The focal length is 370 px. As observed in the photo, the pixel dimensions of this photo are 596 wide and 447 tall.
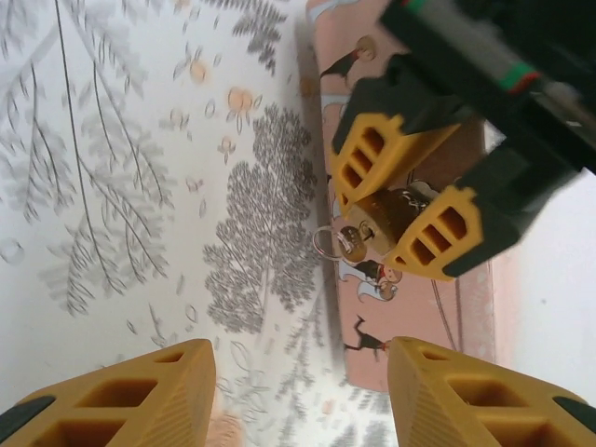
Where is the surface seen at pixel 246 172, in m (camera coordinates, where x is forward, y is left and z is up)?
(0.196, 0.028, 0.027)

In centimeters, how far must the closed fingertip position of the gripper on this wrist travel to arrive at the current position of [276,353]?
12.6

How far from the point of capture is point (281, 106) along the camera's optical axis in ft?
0.709

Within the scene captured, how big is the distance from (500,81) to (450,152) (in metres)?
0.067

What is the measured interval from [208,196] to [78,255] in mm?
62

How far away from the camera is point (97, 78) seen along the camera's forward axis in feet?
0.456

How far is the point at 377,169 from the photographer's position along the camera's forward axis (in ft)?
0.446

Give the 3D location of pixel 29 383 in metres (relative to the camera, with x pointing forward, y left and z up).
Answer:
(0.123, 0.091, -0.054)

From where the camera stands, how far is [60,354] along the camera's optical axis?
0.425 ft

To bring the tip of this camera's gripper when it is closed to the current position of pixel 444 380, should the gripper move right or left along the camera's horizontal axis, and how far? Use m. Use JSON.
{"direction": "right", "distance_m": 0.027}

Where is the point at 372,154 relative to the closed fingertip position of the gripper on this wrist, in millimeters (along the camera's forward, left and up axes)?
(42, -26, 59)

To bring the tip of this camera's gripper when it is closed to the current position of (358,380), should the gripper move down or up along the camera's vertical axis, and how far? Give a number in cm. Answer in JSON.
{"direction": "down", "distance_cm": 6.4}

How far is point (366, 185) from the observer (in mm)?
145

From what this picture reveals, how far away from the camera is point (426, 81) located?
111 millimetres

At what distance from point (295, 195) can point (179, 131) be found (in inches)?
3.27

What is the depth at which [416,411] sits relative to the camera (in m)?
0.073

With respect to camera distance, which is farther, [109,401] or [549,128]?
[549,128]

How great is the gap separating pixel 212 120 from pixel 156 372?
0.439ft

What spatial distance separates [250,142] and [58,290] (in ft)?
0.370

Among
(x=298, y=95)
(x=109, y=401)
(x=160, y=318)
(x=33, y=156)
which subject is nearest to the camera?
(x=109, y=401)

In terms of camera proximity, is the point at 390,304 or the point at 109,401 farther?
the point at 390,304

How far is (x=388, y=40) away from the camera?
174 mm

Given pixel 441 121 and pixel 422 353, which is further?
pixel 441 121

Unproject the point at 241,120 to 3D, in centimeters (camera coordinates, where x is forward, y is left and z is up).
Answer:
(19.3, 3.0, 5.4)

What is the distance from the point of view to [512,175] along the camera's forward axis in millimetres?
97

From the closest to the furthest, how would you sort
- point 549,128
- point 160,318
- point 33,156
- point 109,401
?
point 109,401 < point 549,128 < point 33,156 < point 160,318

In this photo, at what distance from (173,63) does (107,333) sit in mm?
118
